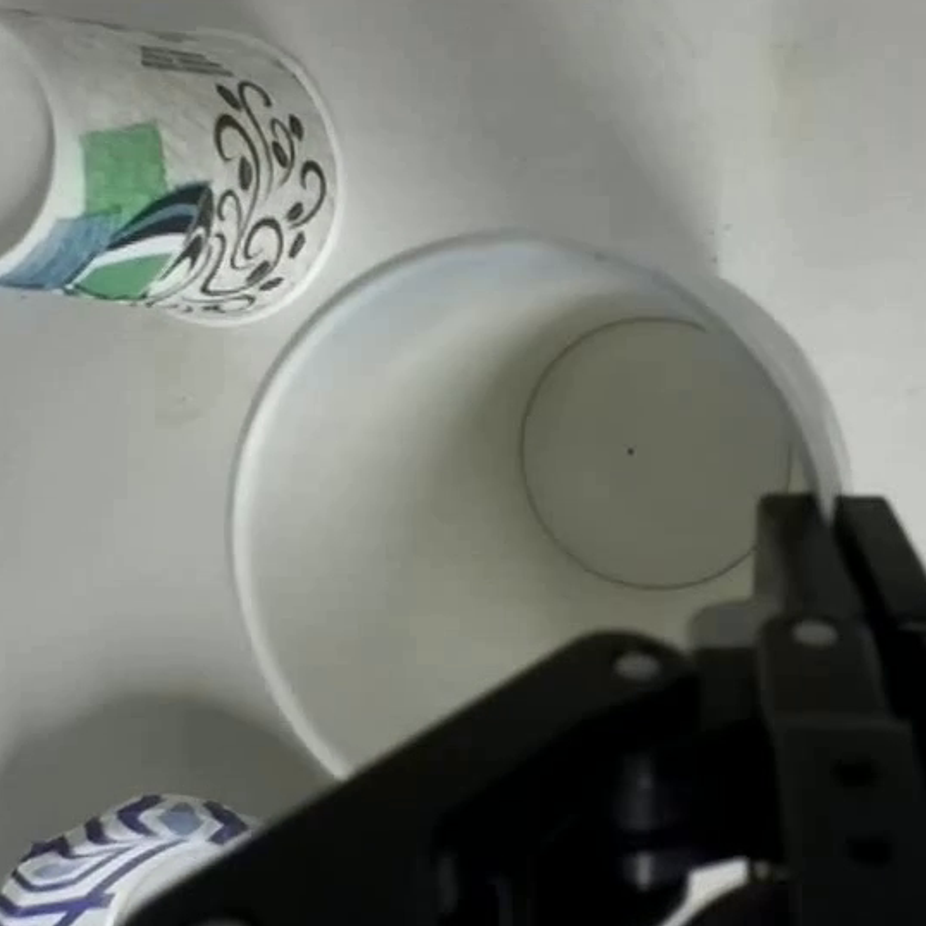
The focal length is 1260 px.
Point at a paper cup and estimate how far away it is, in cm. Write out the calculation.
Location: (80, 159)
Opposite edges: (71, 295), (99, 24)
Size in pixels = √((99 − 71)² + (295 − 24)²) = 272 px
Real size ≈ 6.5 cm
Depth = focal length × real size / size in pixels = 1260 × 6.5 / 272 = 30.1 cm
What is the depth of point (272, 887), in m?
0.09
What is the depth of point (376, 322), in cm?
20.7
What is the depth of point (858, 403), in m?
0.35
